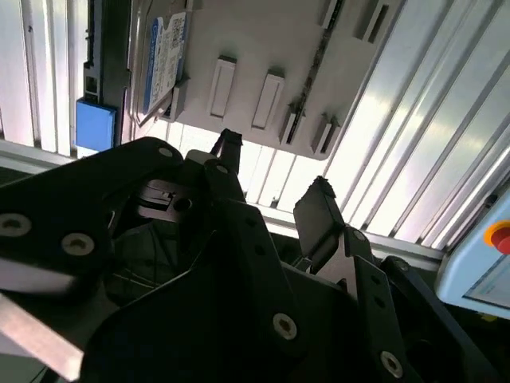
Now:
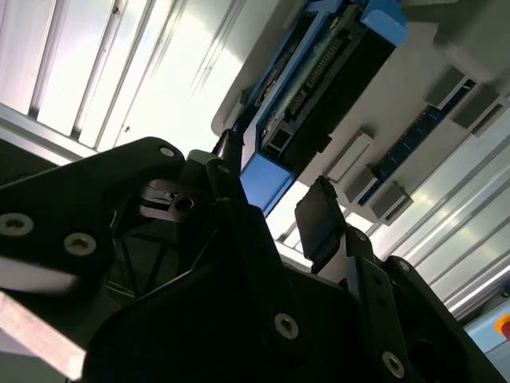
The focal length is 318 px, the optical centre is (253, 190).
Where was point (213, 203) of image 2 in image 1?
on the gripper
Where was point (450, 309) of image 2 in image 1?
[441, 234]
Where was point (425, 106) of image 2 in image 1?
[322, 30]
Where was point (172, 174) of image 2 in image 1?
on the gripper
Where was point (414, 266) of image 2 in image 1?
[384, 196]
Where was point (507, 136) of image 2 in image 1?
[424, 36]
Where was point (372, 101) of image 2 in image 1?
[268, 41]
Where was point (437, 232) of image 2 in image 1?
[393, 155]
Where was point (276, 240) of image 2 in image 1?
hidden
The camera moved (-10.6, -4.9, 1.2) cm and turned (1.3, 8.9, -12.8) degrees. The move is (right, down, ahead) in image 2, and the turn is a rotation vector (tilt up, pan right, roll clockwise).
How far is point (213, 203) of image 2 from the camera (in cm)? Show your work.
Same point in image 1: it moves with the camera, so can't triangulate
Depth by eye: about 9.7 cm
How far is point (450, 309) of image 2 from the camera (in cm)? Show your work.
Same point in image 1: (441, 234)
Lens distortion: small
Corrected for the turn = (441, 234) rotated by (-1.3, -8.9, 12.8) degrees = (367, 271)
Shift in x = 367 - 450 = -83 px
Pixels from centre = 367 - 253 = 114 px
Depth = (focal length * move right - pixels from centre * move ahead) / shift = (318 * (-10.6) - 114 * 1.2) / (-83) = (-3370.8 - 136.8) / (-83) = -3507.6 / (-83) = 42.3 cm
